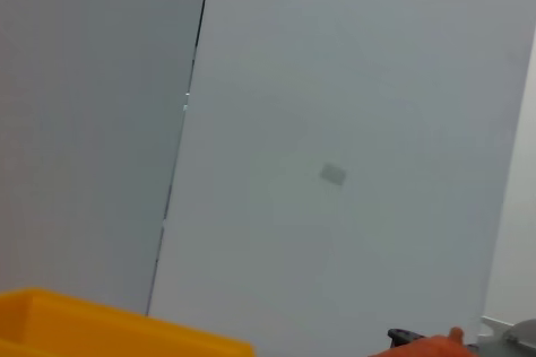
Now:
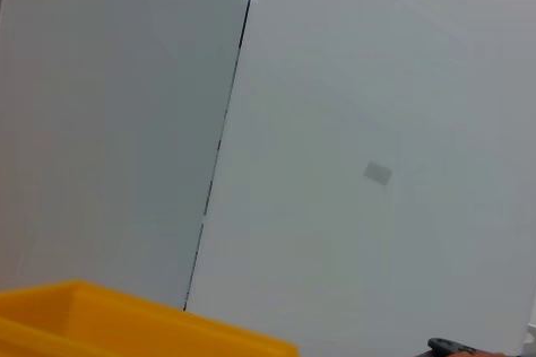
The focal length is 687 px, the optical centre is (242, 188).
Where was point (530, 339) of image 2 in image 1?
[489, 332]
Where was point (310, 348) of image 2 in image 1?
[270, 348]
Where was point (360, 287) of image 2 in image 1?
[317, 286]
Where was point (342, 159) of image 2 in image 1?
[297, 162]
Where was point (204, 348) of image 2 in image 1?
[160, 350]
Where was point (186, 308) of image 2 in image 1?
[148, 313]
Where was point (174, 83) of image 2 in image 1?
[130, 89]
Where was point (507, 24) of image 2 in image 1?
[453, 29]
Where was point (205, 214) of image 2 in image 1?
[164, 218]
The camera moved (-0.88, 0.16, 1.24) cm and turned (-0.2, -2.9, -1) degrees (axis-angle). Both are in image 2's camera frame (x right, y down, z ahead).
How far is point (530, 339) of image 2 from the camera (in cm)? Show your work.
Same point in image 1: (489, 332)
Lens distortion: small
With the camera's turn undone = (489, 332) rotated by (0.2, 2.9, 1) degrees = (526, 337)
Disparity in x = 526 - 530 = -4 px, too small to triangulate
Estimated depth: about 163.3 cm
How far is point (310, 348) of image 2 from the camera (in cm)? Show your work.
Same point in image 1: (270, 348)
Lens distortion: small
With the camera's turn undone = (270, 348) rotated by (0.2, 2.9, 1) degrees = (302, 347)
Disparity in x = 302 - 310 = -8 px, too small to triangulate
Estimated depth: about 85.2 cm
